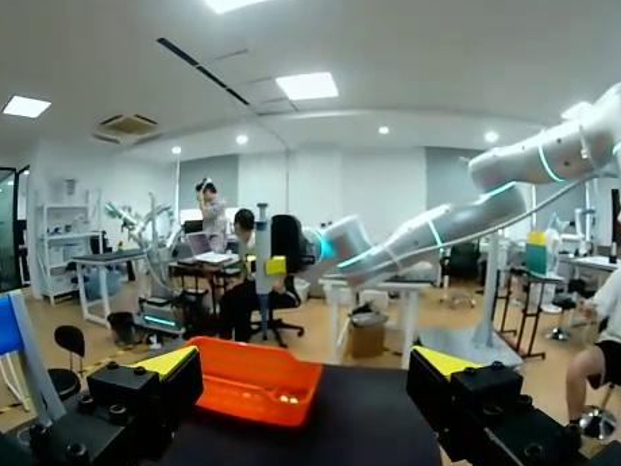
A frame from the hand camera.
Please report the distance between the lens and the surface at <273, 193>.
[1] 5.58 metres
[2] 7.93 metres
[3] 11.28 metres
1
Which is nearer to us in this shot, the surface at <184, 214> or the surface at <170, 301>?
[1] the surface at <184, 214>
[2] the surface at <170, 301>
2
Checking: how far is the surface at <178, 126> from my camera right now?
[1] 3.92 metres
[2] 7.94 metres
[3] 16.11 metres
1
How far apart, point to point, are the surface at <397, 353> and the surface at <178, 126>?
[1] 4.24 metres
[2] 7.21 metres
1
How far from the camera would you say the surface at <528, 249> is?
[1] 1.26 metres
[2] 3.09 metres
[3] 1.98 metres
3
distance camera the surface at <397, 353>
[1] 3.83 metres
[2] 1.34 metres
[3] 2.27 metres
[4] 0.80 metres
3
the surface at <191, 262> further than 3 metres from cam
[1] No
[2] Yes
1
